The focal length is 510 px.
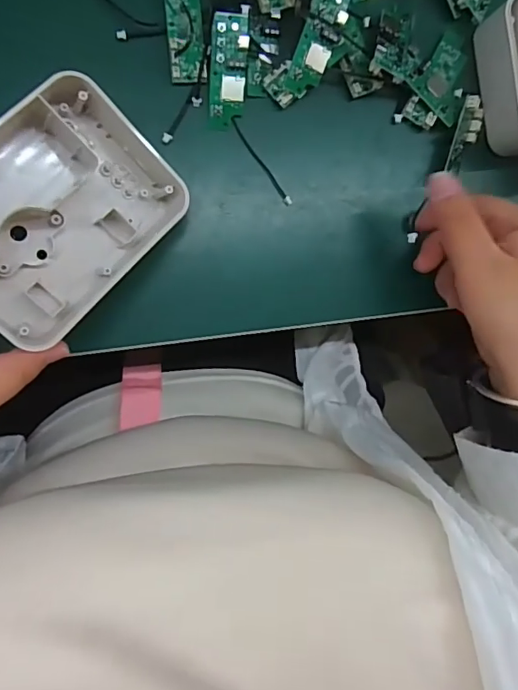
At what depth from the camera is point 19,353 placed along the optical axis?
10.69 inches

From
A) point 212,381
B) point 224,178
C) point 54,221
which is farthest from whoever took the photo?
point 212,381

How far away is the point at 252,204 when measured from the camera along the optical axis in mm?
338

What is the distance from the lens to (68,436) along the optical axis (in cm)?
40.2

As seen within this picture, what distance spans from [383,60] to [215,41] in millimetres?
107

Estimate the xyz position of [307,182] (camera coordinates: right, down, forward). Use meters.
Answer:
(0.033, -0.111, 0.341)

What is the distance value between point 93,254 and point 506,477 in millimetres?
286

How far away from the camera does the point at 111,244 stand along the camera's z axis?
31.2 centimetres

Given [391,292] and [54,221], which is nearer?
[54,221]

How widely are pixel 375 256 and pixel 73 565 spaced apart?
0.251 metres

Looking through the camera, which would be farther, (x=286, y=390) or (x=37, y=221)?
(x=286, y=390)

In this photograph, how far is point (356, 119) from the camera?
34.3 centimetres

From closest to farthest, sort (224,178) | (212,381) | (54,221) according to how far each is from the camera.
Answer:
(54,221) → (224,178) → (212,381)

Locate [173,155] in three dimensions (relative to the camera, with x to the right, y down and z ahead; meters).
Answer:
(-0.056, -0.124, 0.323)

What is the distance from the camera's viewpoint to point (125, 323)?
32.3 centimetres

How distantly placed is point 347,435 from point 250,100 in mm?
236

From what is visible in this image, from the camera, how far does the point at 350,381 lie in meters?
0.499

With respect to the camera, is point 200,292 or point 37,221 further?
point 200,292

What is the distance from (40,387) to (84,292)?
0.164 metres

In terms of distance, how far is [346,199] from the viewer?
346 mm

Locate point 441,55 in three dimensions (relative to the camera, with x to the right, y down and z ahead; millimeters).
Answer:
(126, -201, 337)

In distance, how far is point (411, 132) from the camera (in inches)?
13.79
